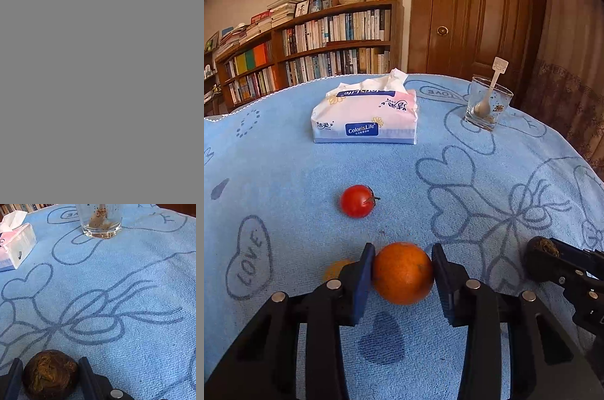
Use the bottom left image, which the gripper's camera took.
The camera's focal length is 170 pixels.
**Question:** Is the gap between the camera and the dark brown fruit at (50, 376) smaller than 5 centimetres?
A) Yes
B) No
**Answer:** B

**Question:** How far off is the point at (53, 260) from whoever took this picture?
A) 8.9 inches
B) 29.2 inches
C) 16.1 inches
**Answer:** A

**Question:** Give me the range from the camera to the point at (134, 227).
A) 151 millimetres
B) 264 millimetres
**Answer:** B

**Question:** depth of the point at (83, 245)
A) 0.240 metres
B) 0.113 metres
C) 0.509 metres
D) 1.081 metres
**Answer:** A

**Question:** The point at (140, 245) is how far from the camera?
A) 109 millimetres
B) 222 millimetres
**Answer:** B

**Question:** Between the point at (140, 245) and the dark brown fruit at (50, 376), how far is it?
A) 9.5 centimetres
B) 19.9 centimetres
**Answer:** B

